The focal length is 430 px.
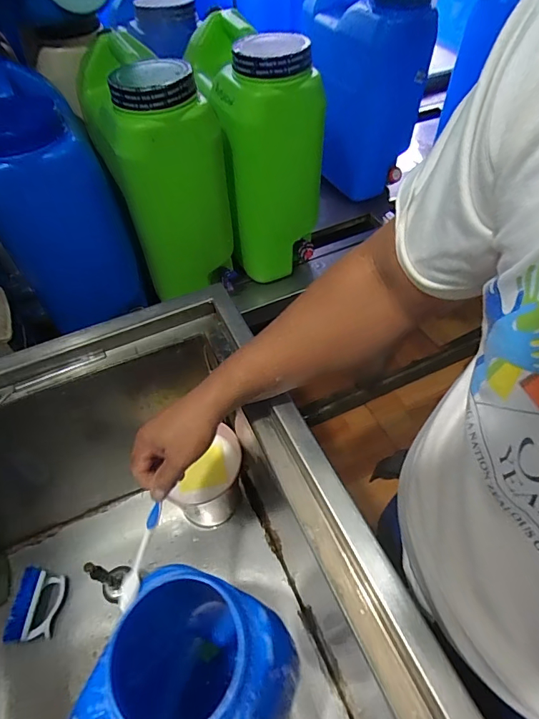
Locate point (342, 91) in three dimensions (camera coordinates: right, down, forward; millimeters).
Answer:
(159, -587, 932)

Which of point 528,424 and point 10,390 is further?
point 10,390

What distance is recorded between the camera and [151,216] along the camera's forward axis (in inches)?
29.81

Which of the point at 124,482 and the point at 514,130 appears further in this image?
the point at 124,482

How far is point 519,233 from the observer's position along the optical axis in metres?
0.218

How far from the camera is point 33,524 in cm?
83.0

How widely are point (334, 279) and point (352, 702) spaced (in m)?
0.672

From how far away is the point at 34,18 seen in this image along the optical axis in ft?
2.437

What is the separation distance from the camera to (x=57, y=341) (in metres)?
0.556

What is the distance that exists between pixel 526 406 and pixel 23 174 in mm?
642

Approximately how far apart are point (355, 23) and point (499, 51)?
0.907 metres

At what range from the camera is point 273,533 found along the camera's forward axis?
2.673ft

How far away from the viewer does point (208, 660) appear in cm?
65.5

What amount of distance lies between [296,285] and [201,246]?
230 mm

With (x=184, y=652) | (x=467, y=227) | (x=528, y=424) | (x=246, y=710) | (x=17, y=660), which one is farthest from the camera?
(x=17, y=660)

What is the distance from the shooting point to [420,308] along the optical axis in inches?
15.35

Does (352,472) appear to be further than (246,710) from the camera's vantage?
Yes

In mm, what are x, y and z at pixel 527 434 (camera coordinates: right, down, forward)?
(147, 43, 242)

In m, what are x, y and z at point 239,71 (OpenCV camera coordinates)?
(-0.047, -0.449, 0.664)

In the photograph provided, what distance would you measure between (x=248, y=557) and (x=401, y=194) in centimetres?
68.2

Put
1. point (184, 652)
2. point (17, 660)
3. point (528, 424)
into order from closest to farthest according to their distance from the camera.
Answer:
point (528, 424), point (184, 652), point (17, 660)

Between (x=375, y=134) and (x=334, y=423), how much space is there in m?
0.928

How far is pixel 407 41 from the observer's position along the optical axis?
0.908 metres
